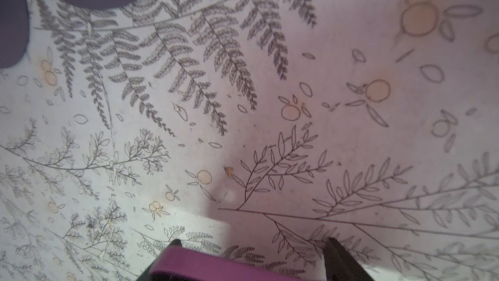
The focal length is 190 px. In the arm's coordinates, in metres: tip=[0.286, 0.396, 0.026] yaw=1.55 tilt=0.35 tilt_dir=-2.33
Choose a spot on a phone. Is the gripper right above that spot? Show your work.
Phone: at (251, 277)
Spot straight below the gripper: (257, 235)
Gap right in the picture ≈ 0.009 m, ignoring height (the point only appears left of the landing spot because of the viewpoint)
Gap up in the picture ≈ 0.023 m, ignoring height (the point only appears below the landing spot because of the viewpoint)
Picture right, in the arm's axes = (cos(yaw), sin(yaw)) = (cos(1.55), sin(1.55)) = (0.021, 1.000)
Picture up, in the arm's axes = (-sin(yaw), cos(yaw)) = (-1.000, 0.021)
Move = gap right · picture right + gap up · picture up = 0.009 · (0.021, 1.000) + 0.023 · (-1.000, 0.021) = (-0.023, 0.009) m
Target = tip + move = (0.286, 0.396) + (-0.023, 0.009) = (0.263, 0.405) m
Distance to move = √((-0.023)² + 0.009²) = 0.025 m
Lined up (within 0.02 m)? 0.025 ≥ 0.02, so no
